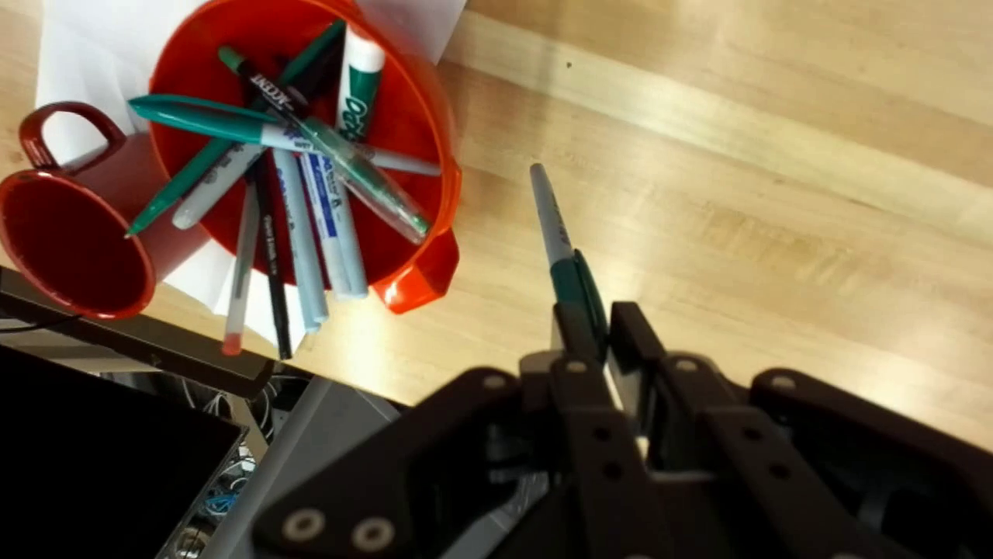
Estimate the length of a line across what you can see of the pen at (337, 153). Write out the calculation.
Actual size ≈ 12.6 cm
Opposite edges: (222, 47), (426, 235)
Size in pixels = sqrt((426 - 222)^2 + (235 - 47)^2) = 277 px
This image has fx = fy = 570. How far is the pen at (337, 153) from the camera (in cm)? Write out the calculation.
Distance = focal length * actual size / size in pixels = 570 * 12.6 / 277 = 25.9 cm
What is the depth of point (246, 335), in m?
0.428
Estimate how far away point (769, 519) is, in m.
0.077
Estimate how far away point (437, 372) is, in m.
0.414
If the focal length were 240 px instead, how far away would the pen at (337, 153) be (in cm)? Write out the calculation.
Distance = focal length * actual size / size in pixels = 240 * 12.6 / 277 = 10.9 cm
